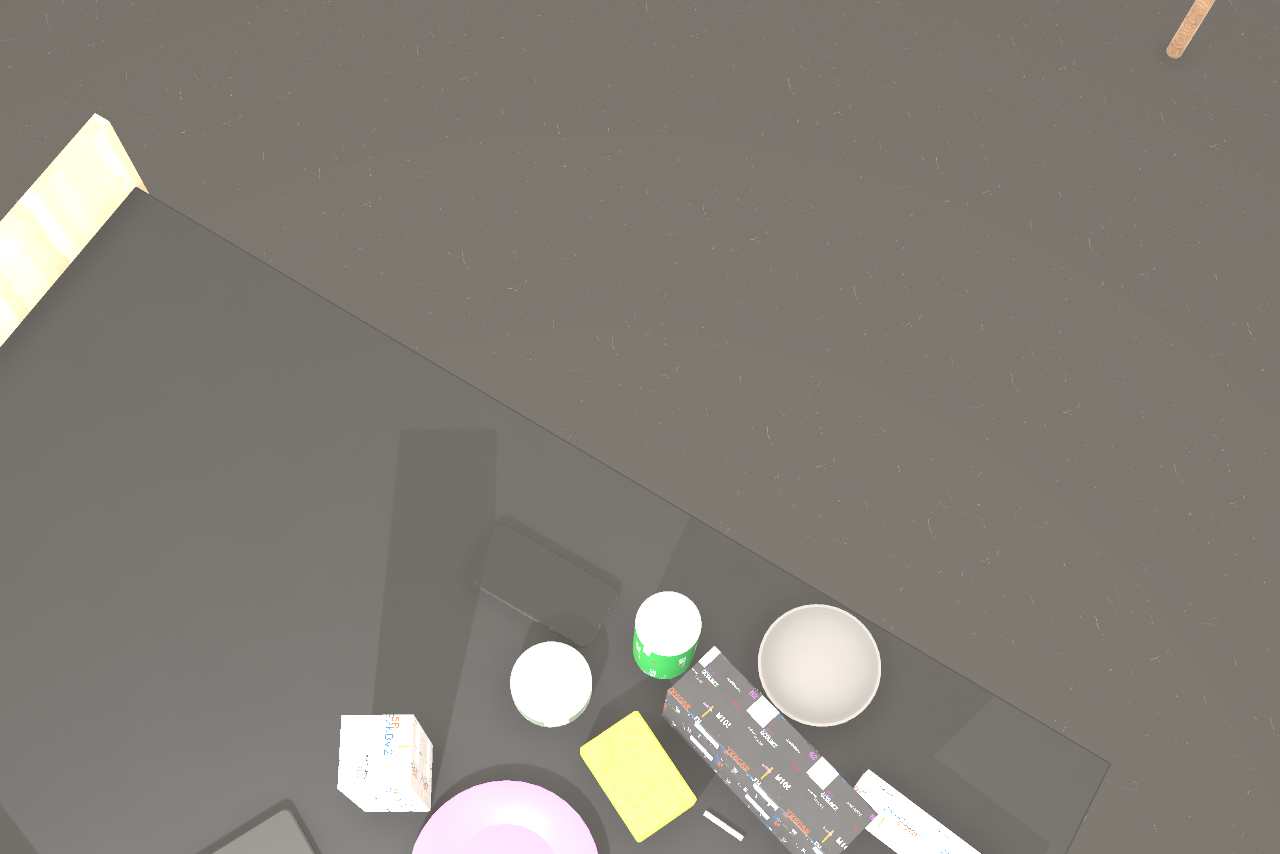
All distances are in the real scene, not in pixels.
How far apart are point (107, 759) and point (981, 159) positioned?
175.5cm

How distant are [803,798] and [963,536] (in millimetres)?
1040

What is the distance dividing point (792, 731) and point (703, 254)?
1.246 m

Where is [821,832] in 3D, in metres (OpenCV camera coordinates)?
(0.170, 0.379, 1.437)

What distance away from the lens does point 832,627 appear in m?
1.642

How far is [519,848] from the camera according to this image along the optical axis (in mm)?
1560

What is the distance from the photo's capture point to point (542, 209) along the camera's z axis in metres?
2.594

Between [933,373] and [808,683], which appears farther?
[933,373]

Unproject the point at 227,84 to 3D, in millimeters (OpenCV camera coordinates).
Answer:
(-715, -594, 2663)

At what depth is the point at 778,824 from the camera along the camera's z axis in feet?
4.961

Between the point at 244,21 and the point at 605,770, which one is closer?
the point at 605,770

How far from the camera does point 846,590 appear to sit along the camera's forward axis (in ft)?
7.788

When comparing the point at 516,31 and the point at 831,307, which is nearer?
the point at 831,307

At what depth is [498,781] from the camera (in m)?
1.570

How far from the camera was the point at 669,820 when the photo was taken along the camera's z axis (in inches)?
61.06

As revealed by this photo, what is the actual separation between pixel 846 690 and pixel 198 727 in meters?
0.679

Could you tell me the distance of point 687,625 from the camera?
5.006ft
